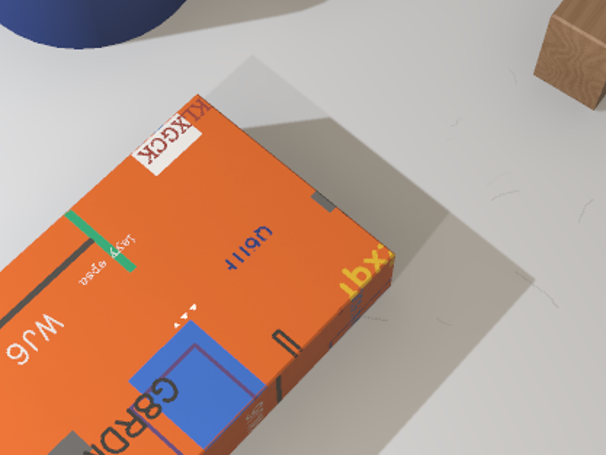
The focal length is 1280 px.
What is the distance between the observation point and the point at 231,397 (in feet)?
1.512

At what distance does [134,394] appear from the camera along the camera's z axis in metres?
0.461

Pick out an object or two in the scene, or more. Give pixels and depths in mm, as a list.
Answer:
- box (96, 380): 464 mm

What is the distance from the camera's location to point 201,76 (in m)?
0.558

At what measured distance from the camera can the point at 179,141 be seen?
506 mm

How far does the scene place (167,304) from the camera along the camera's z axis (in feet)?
1.563

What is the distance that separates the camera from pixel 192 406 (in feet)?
1.507

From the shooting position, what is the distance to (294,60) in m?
0.561
